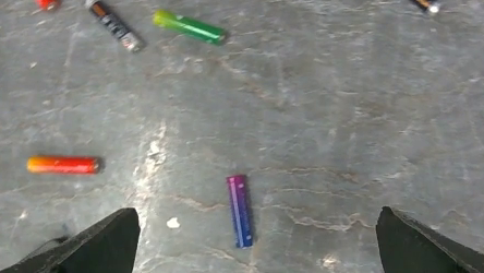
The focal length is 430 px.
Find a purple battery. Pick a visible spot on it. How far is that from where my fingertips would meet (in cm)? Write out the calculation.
Where the fingertips would meet: at (255, 216), depth ≈ 14.9 cm
Purple battery: at (236, 182), depth ≈ 25.3 cm
Ahead = object depth − fingertip depth = 25.3 − 14.9 = 10.4 cm
Right of the fingertips ≈ -1.3 cm
Down from the fingertips ≈ -0.7 cm
Straight-line distance = √(ahead² + right² + down²) = √(10.4² + (-1.3)² + (-0.7)²) = 10.5 cm
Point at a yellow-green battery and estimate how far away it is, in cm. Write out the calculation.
Position in the image: (209, 33)
Edges: (154, 15), (226, 39)
Size in the image = √((226 − 154)² + (39 − 15)²) = 76 px
Physical size ≈ 4.6 cm
Depth = focal length × physical size / size in the image = 430 × 4.6 / 76 = 26.0 cm
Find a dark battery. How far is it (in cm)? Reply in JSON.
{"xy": [97, 8], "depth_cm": 25.8}
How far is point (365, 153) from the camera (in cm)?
25.5
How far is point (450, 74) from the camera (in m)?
0.251
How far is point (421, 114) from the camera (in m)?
0.252
